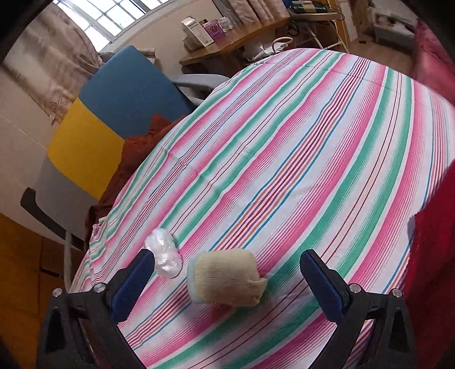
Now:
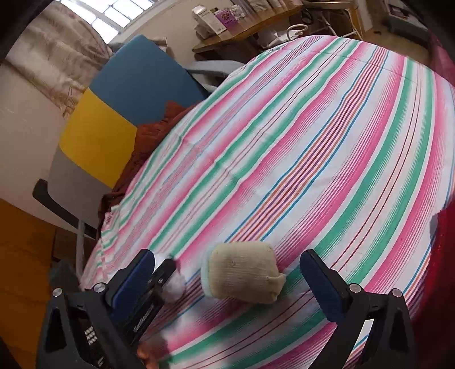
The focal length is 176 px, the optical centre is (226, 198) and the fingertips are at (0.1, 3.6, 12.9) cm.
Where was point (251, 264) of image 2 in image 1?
[233, 270]
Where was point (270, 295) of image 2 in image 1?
[252, 298]
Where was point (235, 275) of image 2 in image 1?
[219, 280]
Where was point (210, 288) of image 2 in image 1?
[196, 294]
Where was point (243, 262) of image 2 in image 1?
[226, 268]
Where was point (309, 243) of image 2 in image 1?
[288, 249]
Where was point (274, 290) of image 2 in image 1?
[256, 294]
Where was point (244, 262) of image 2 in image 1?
[227, 269]
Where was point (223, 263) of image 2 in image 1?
[208, 270]
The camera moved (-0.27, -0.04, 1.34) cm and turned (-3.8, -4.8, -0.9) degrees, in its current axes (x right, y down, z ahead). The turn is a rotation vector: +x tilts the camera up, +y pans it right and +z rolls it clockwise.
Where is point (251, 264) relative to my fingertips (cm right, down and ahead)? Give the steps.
In image 1: (233, 270)
Lens distortion: small
Corrected for the turn = (233, 270) rotated by (3.8, 4.8, 0.9) degrees = (246, 257)
Parallax in y = 257 − 264 = -7 px, too small to triangulate
Estimated depth ≈ 12.8 cm
Right of the camera ≈ 1.9 cm
Down from the camera ≈ 5.0 cm
Offset = (right, down, depth) − fingertips = (1.9, 5.0, 12.8) − (0.1, 3.6, 12.9) = (1.8, 1.4, -0.1) cm
Between the fingers? maybe
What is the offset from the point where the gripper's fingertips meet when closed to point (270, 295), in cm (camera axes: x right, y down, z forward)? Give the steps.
In image 1: (252, 298)
Lens distortion: too large to triangulate
Estimated depth ≈ 12.1 cm
Right of the camera ≈ 3.4 cm
Down from the camera ≈ 7.6 cm
Offset = (right, down, depth) − fingertips = (3.4, 7.6, 12.1) − (0.1, 3.6, 12.9) = (3.3, 4.0, -0.8) cm
Between the fingers? no
